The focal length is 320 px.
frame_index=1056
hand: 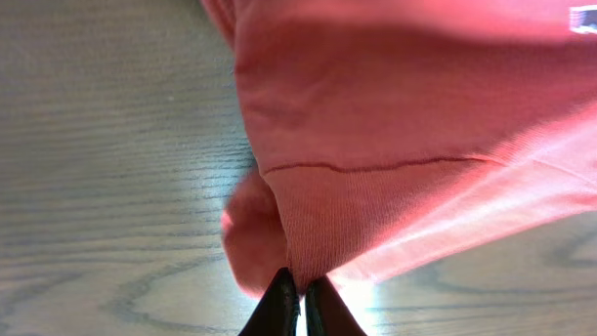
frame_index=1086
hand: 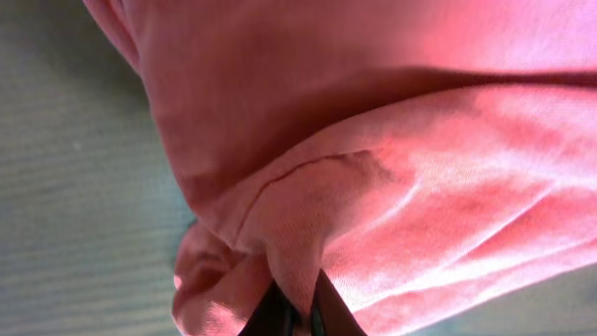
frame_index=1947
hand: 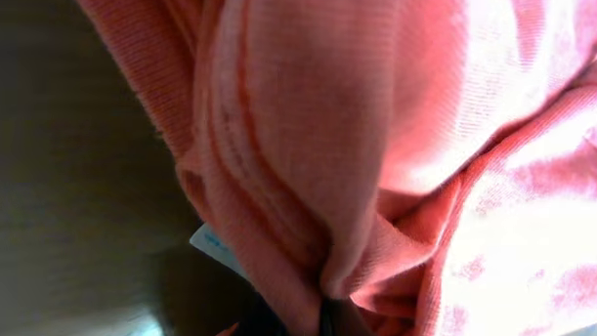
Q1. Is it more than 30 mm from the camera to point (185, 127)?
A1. yes

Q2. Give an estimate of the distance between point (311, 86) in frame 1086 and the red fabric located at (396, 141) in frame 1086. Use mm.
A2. 34 mm

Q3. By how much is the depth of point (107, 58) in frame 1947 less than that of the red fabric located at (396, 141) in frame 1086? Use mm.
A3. 43 mm

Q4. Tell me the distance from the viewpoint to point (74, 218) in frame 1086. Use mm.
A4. 125 mm

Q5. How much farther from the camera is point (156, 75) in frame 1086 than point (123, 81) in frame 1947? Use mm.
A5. 31 mm

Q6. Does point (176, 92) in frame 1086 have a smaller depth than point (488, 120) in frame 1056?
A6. yes

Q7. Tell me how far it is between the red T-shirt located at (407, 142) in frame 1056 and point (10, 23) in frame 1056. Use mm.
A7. 192 mm

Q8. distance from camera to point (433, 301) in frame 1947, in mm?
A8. 102 mm

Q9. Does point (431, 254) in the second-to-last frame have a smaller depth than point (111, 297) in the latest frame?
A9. no

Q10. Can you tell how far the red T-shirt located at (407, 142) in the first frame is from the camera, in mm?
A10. 165 mm

